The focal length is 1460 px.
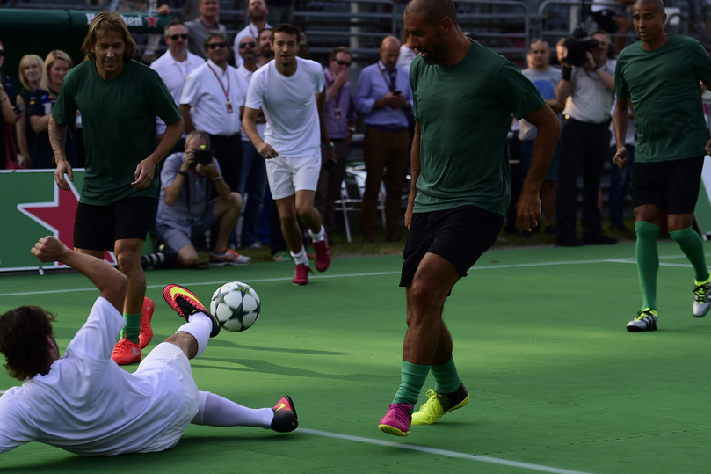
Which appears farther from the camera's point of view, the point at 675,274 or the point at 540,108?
the point at 675,274

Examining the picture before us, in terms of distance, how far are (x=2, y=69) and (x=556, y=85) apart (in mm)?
7174

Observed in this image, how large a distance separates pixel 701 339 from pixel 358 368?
2892 mm

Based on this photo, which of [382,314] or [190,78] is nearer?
[382,314]

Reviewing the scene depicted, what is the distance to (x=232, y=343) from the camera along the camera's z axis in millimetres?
10772

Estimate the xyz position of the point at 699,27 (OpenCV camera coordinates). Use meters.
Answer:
(6.19, -3.77, 26.11)

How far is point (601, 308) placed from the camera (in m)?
12.8

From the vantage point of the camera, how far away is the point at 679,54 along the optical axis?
37.1 ft

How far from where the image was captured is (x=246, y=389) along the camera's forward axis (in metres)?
8.84

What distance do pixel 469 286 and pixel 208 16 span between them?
5.56 metres

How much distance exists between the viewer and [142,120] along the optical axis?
376 inches

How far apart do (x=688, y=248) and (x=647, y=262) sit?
389mm

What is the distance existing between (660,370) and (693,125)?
2542 mm

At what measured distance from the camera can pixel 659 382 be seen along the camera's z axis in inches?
355

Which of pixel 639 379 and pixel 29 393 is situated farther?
pixel 639 379

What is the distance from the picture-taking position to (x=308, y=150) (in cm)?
1384

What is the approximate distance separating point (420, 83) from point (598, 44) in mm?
11101

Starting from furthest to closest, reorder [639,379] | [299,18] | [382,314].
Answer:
[299,18] > [382,314] > [639,379]

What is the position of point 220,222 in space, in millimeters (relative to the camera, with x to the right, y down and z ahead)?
(-1490, -164, 16122)

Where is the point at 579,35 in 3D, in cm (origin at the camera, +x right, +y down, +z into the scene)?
(278, -250, 1802)

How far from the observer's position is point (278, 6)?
2125cm

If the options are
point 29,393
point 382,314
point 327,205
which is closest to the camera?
point 29,393

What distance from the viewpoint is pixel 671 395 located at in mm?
8577
